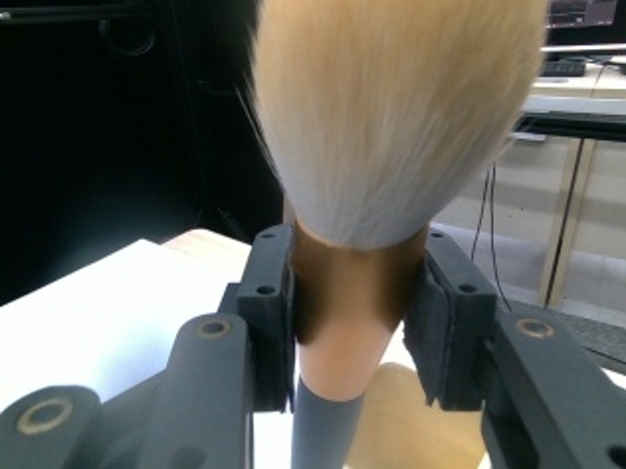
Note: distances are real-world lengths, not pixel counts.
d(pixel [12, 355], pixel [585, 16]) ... 1657 mm.
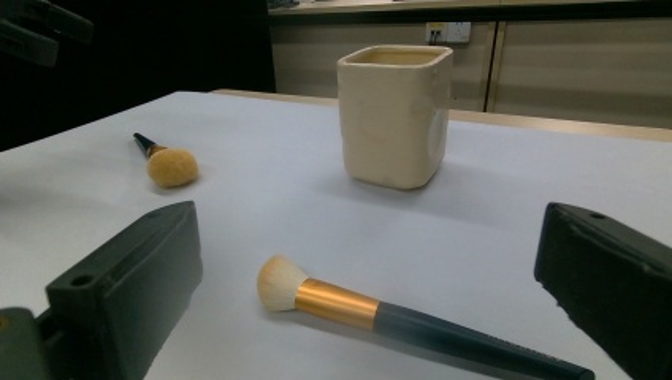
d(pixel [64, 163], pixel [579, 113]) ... 1575 mm.
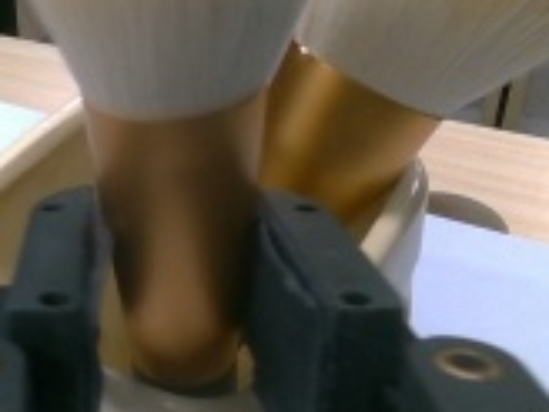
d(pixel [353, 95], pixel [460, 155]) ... 254 mm.
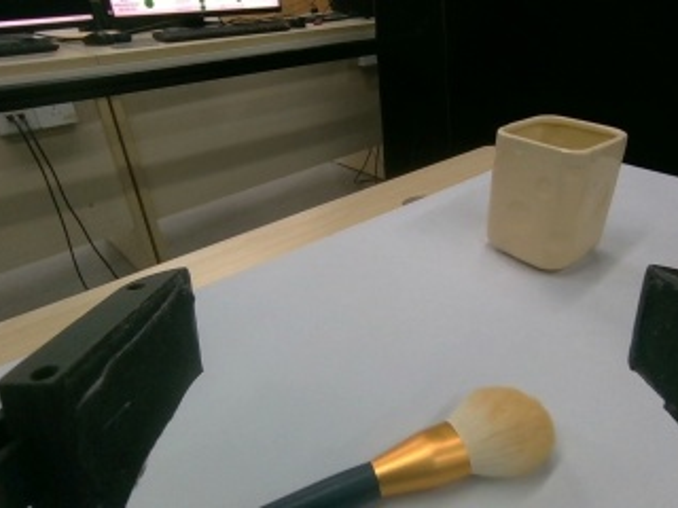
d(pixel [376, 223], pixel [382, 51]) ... 1065 mm.
